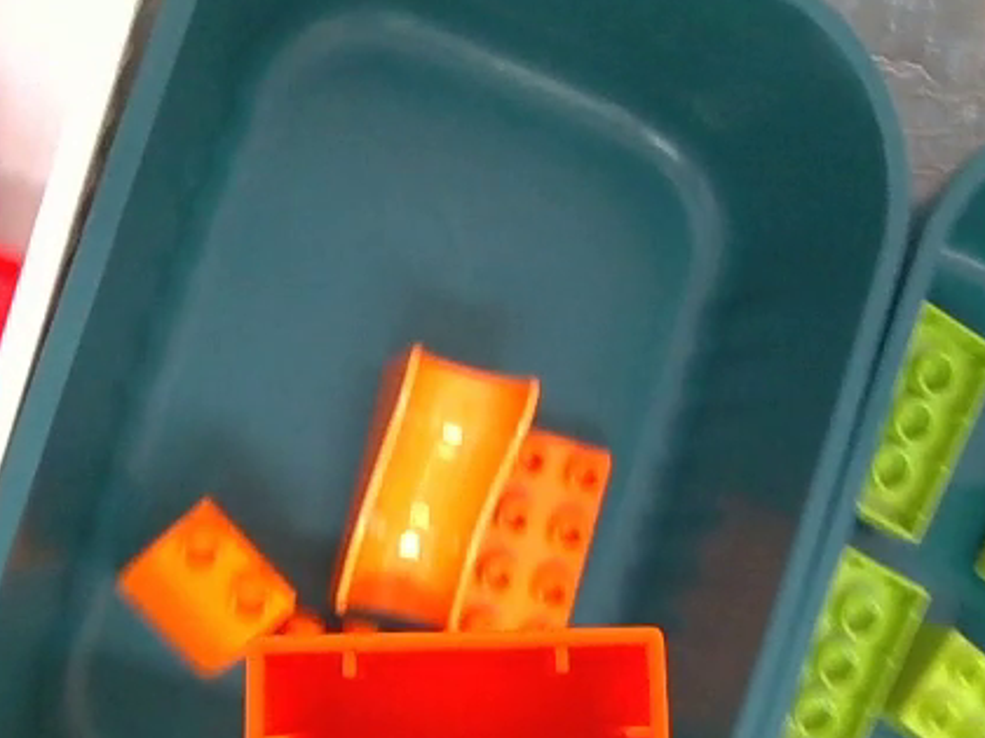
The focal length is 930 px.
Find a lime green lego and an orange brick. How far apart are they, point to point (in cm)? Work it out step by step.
Lime green lego: pixel (948, 373), depth ≈ 27.1 cm
Orange brick: pixel (205, 584), depth ≈ 20.9 cm
Gap in the image plane ≈ 21.1 cm
Depth gap = 27.1 - 20.9 = 6.2 cm
Straight-line distance = sqrt(gap in the image plane^2 + depth gap^2) = sqrt(21.1^2 + 6.2^2) = 22.0 cm
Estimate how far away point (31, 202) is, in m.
0.220
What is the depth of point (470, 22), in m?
0.234
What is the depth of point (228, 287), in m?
0.235
